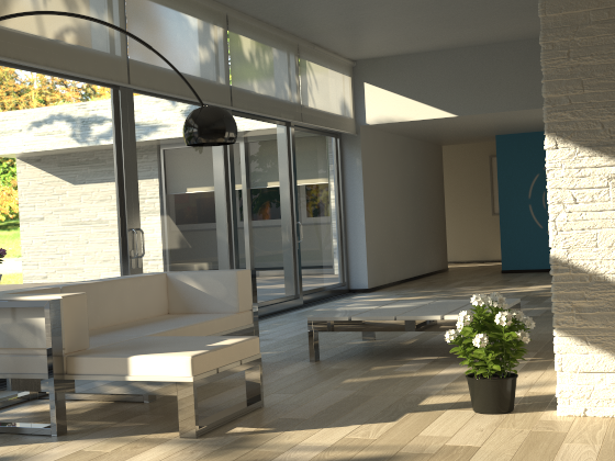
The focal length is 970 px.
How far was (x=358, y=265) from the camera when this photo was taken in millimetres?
12920

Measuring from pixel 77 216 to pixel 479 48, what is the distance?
6952 millimetres

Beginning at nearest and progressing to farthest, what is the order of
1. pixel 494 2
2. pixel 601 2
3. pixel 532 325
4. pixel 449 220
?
pixel 601 2 < pixel 532 325 < pixel 494 2 < pixel 449 220

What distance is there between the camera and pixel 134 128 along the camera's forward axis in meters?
7.61

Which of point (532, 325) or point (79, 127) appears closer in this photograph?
point (532, 325)

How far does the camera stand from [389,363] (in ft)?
20.9

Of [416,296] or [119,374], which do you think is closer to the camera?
[119,374]

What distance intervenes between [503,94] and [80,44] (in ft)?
21.9

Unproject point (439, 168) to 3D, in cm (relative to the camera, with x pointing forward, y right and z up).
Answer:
(1707, 228, 107)

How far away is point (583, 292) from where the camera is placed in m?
4.47

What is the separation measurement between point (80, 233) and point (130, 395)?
76.5 inches

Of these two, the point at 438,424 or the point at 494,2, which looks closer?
the point at 438,424

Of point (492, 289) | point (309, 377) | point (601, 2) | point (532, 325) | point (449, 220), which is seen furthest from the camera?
point (449, 220)

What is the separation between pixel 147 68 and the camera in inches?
307

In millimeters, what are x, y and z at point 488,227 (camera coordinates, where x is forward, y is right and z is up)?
(19600, 3566, 51)

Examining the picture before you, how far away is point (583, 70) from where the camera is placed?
14.6 feet

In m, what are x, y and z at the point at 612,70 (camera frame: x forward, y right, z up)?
(4.40, 1.34, 0.70)

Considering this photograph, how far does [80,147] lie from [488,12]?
204 inches

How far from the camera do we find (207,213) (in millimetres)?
8834

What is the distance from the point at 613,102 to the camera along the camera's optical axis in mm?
4403

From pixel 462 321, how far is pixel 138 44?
4198 millimetres

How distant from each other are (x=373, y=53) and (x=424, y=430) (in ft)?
28.4

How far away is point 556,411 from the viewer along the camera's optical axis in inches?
182
